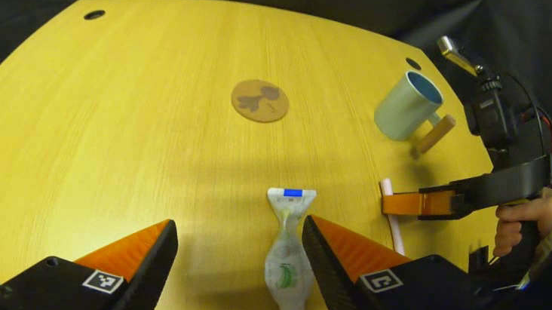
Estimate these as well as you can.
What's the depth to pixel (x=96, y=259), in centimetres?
7.7 centimetres, roughly.
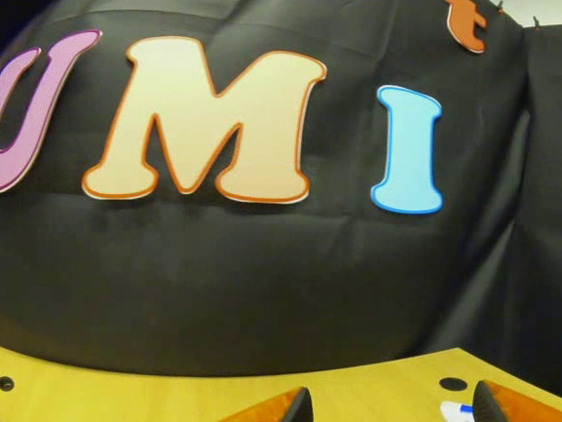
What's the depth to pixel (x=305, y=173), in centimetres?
50.4 centimetres, roughly.
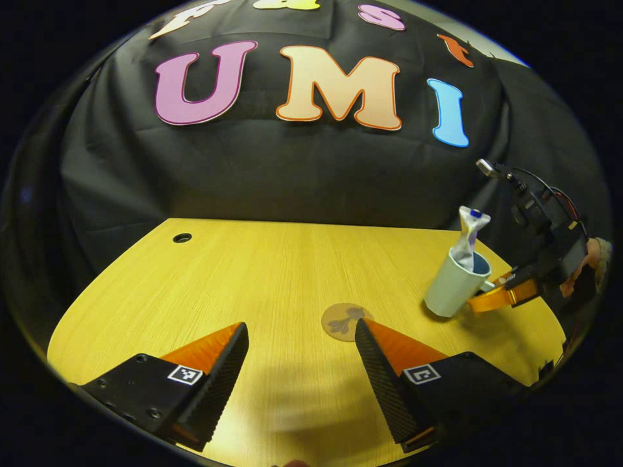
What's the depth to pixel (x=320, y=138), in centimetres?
48.0 centimetres, roughly.
